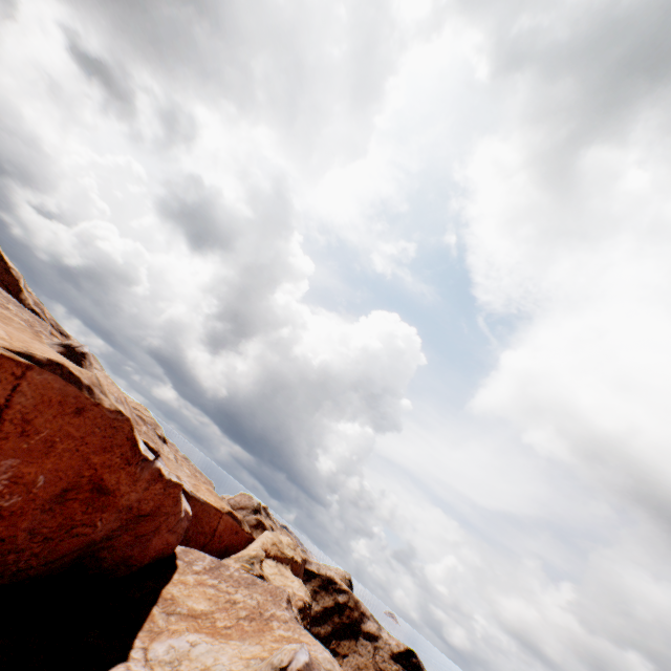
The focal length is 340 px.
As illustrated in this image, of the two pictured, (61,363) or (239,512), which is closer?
(61,363)

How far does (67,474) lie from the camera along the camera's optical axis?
42.7ft

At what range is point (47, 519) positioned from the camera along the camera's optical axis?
13781 millimetres

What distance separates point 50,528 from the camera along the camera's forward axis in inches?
559

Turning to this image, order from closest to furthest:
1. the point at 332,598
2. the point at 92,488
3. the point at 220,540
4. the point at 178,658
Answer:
the point at 92,488
the point at 178,658
the point at 220,540
the point at 332,598

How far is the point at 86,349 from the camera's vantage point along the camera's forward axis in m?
28.0

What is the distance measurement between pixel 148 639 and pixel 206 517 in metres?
19.0

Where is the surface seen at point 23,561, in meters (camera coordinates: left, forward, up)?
(13.12, 14.11, -9.50)

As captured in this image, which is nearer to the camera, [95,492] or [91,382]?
[91,382]

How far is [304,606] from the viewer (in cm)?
3312

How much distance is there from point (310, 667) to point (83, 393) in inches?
608

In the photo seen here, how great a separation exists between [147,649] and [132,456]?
9.23 meters

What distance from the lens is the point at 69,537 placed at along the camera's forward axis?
50.8ft

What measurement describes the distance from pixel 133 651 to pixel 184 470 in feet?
99.6

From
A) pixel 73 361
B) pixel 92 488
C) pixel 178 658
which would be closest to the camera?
pixel 92 488

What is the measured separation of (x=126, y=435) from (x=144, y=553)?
40.3 feet

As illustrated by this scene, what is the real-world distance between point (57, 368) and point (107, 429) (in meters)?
3.53

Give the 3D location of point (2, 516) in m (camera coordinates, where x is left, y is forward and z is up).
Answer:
(11.62, 11.71, -6.31)

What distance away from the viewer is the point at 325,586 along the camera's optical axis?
45.0 m

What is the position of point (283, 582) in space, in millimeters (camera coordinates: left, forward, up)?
(5395, 34875, -25666)

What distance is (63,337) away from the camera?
2131 inches

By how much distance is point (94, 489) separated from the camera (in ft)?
48.3

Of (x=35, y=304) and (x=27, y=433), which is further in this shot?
(x=35, y=304)
